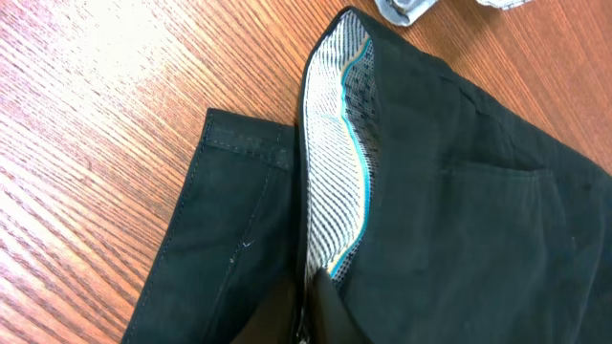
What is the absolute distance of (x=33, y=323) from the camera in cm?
13.3

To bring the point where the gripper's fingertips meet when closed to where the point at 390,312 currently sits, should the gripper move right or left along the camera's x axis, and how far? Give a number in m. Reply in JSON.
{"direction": "right", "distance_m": 0.054}

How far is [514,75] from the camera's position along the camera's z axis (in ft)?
0.740

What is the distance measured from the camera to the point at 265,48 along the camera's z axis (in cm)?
15.8

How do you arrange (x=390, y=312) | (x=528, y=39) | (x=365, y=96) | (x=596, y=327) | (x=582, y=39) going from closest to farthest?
(x=365, y=96) < (x=390, y=312) < (x=528, y=39) < (x=582, y=39) < (x=596, y=327)

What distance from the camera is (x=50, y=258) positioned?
0.435ft

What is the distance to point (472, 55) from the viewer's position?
0.686 ft

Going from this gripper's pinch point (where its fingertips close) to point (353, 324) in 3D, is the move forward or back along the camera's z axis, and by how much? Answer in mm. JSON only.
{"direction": "back", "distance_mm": 34}

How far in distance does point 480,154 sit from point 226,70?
0.582ft

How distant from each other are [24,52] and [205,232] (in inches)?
4.11

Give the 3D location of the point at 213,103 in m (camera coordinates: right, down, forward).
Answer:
(-0.045, -0.034, 0.151)

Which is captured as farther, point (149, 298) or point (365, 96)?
point (365, 96)

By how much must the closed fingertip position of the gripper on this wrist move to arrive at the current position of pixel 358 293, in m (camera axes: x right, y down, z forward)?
(0.032, 0.039, 0.090)

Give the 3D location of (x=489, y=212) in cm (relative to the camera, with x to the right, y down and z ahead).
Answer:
(13.3, 2.9, 22.4)

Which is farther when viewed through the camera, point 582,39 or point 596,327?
point 596,327

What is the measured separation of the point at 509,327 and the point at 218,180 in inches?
10.04

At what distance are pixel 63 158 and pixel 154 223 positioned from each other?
0.046 metres

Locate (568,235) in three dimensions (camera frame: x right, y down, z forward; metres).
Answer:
(0.226, 0.054, 0.264)

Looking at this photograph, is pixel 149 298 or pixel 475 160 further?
pixel 475 160

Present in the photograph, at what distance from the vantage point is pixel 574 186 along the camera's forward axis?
260mm

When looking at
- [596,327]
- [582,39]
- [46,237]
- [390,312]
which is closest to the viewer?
[46,237]

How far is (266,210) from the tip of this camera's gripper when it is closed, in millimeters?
69

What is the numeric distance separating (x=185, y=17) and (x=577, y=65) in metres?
0.297

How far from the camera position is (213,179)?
15.1 centimetres

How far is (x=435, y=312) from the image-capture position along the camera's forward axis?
0.212 meters

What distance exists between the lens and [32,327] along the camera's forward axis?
5.22 inches

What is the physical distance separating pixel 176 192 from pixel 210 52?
7.0 centimetres
